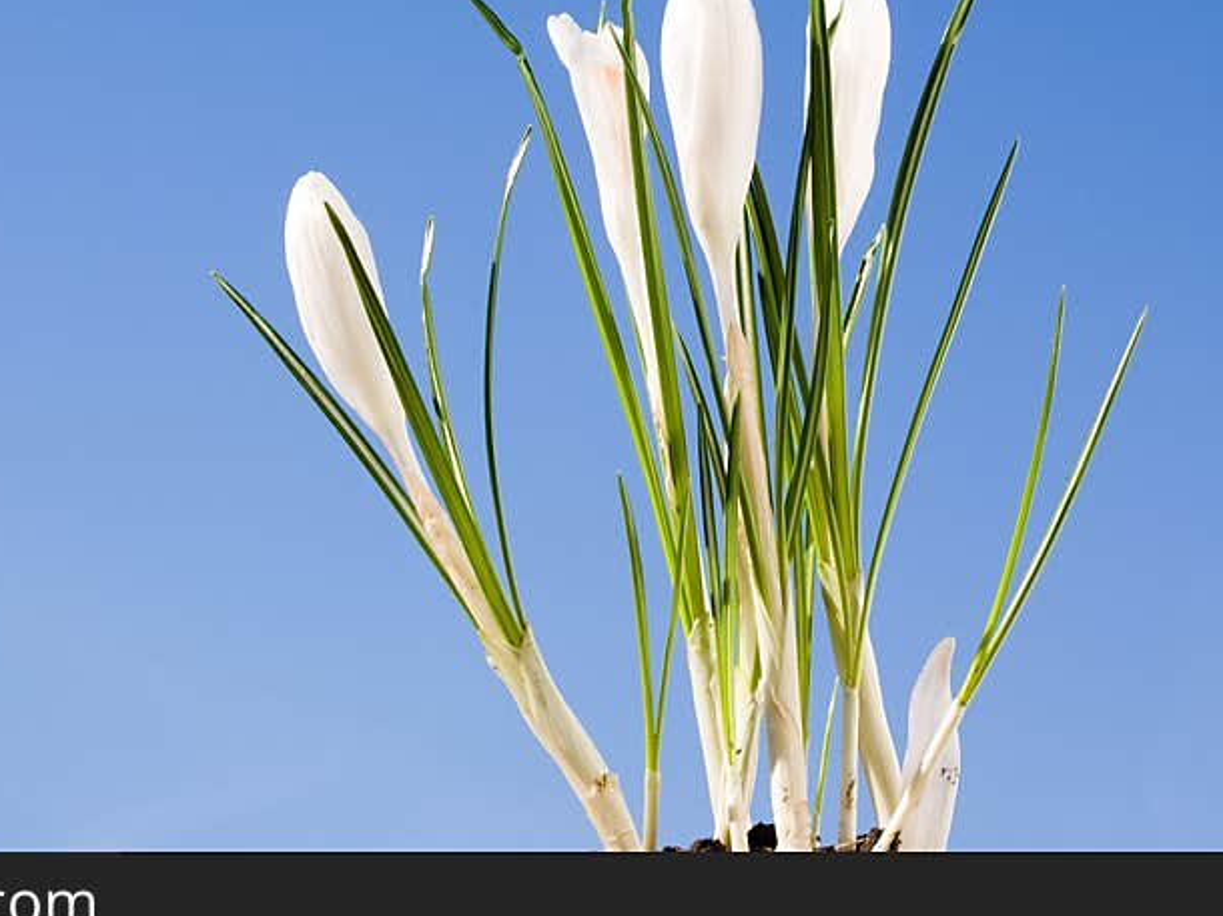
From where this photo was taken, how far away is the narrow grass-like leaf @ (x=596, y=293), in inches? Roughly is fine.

~14 in

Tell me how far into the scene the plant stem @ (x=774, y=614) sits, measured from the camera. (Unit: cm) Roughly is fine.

~34 cm

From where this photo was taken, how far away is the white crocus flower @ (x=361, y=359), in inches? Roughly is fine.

~14 in

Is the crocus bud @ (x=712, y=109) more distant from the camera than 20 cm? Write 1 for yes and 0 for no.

1

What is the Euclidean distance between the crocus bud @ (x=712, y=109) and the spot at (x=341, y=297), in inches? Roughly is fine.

~2 in

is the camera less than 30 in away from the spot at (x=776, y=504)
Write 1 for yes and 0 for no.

1

